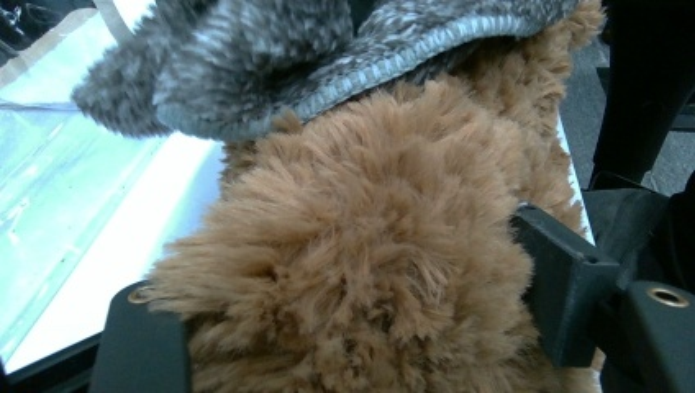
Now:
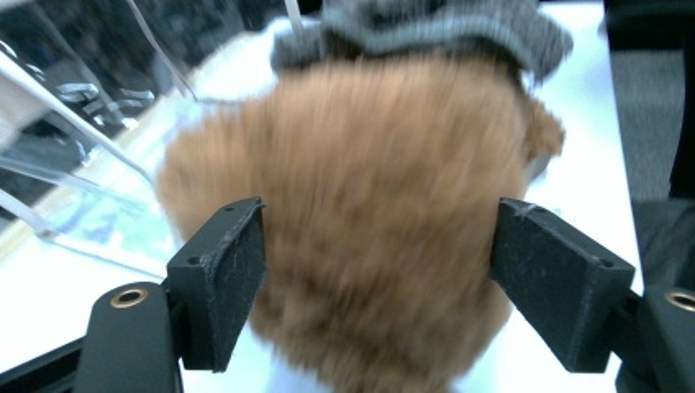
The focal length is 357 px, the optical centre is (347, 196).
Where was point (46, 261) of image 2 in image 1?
out of view
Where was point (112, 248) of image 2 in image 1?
out of view
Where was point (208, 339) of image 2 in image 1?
on the gripper
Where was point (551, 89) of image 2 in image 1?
hidden
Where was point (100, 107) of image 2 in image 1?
out of view
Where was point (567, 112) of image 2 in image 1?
hidden
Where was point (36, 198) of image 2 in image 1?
out of view
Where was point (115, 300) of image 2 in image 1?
on the gripper
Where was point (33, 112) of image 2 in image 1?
out of view
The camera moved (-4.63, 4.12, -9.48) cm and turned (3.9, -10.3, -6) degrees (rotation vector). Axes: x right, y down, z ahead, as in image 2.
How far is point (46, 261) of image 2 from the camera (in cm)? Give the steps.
Same point in image 1: out of view, so can't triangulate
Estimated depth ≈ 32.8 cm
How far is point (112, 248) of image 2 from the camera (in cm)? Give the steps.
Same point in image 1: out of view, so can't triangulate
Estimated depth ≈ 32.3 cm
